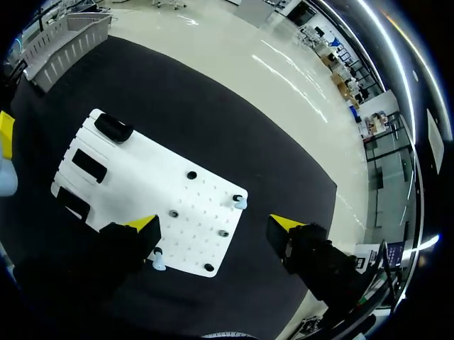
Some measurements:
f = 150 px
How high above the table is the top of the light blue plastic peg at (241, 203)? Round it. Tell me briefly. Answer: Its top is 4 cm up.
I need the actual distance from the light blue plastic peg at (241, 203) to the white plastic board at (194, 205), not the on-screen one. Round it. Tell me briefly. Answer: roughly 7 cm
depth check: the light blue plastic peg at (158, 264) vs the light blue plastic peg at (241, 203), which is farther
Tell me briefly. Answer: It's the light blue plastic peg at (241, 203).
